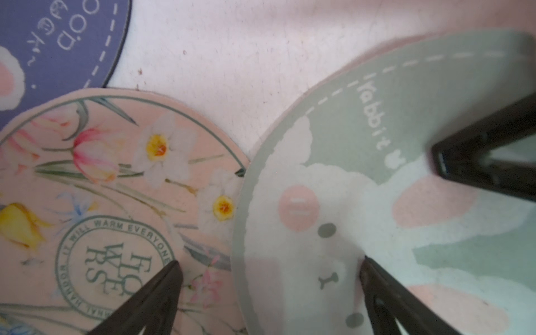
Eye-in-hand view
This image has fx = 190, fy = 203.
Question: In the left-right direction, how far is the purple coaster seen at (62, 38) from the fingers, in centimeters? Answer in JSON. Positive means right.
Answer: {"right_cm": -11.0}

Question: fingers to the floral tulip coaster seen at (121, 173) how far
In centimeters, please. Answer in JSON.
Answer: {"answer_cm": 9.0}

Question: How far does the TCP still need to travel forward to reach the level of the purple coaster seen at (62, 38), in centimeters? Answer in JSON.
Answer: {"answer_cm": 5.5}

